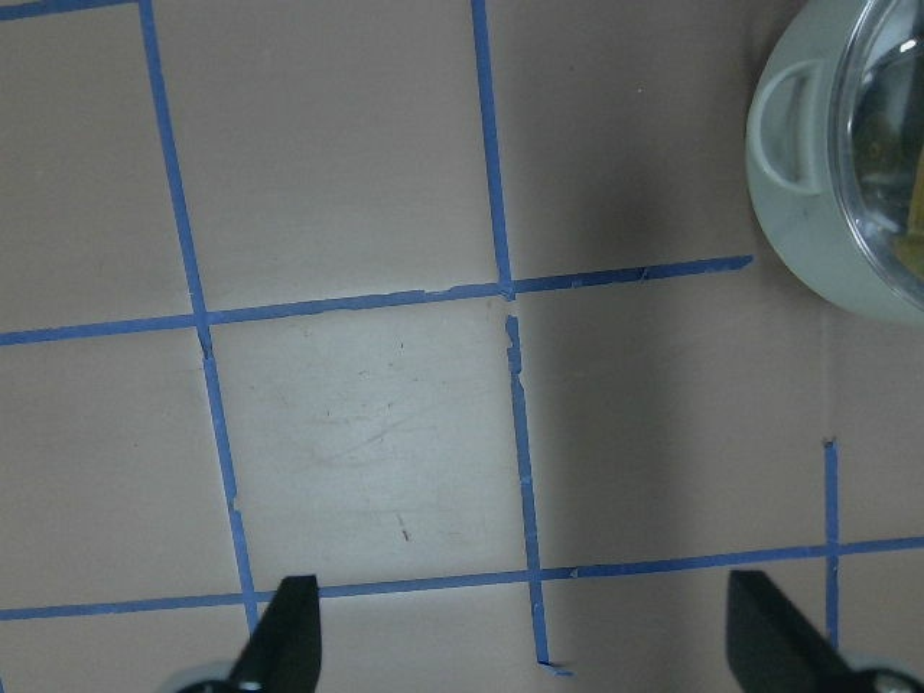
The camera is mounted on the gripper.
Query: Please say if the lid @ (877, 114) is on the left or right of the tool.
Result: Right, no doubt.
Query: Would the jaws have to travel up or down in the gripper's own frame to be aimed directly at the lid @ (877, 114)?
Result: Shift up.
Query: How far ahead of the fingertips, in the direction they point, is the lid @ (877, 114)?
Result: Roughly 11.8 inches ahead of the tips.
